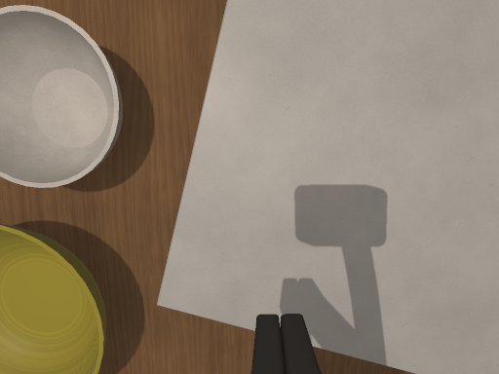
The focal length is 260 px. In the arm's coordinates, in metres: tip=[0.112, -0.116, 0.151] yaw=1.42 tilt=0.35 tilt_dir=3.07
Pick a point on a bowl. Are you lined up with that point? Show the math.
Bowl: at (54, 99)
Going straight down, the gripper lands at: (271, 268)
Error right in the image ≈ -0.153 m
Error up in the image ≈ 0.108 m
Image right, in the arm's axes = (cos(yaw), sin(yaw)) = (cos(1.42), sin(1.42)) = (0.150, 0.989)
Image up, in the arm's axes = (-sin(yaw), cos(yaw)) = (-0.989, 0.150)
Move = error right × image right + error up × image up = -0.153 × (0.150, 0.989) + 0.108 × (-0.989, 0.150) = (-0.130, -0.135) m
Goal = tip + move = (0.112, -0.116) + (-0.130, -0.135) = (-0.018, -0.251) m
Length of the move = √((-0.130)² + (-0.135)²) = 0.187 m
Lined up (within 0.02 m)? 0.187 ≥ 0.02, so no
